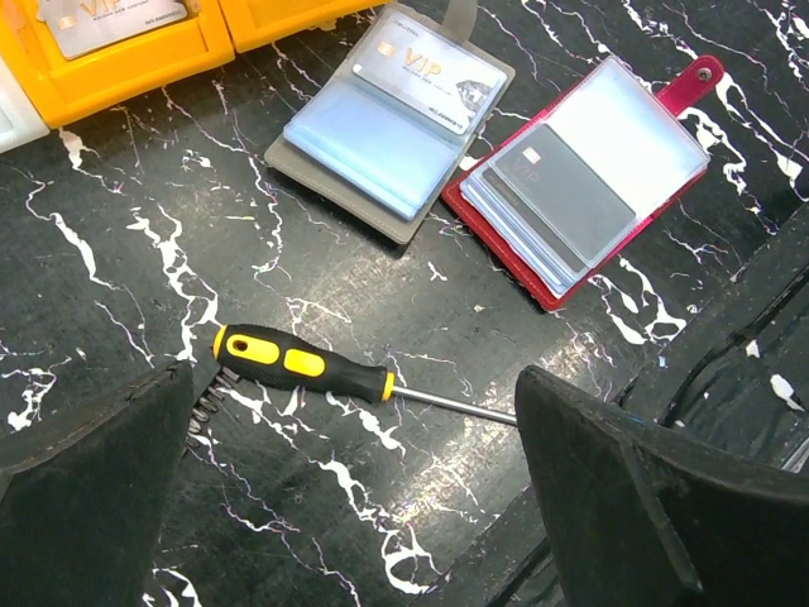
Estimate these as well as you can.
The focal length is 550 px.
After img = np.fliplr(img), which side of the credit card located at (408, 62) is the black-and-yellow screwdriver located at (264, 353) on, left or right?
right
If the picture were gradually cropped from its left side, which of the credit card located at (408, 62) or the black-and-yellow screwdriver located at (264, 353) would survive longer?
the credit card
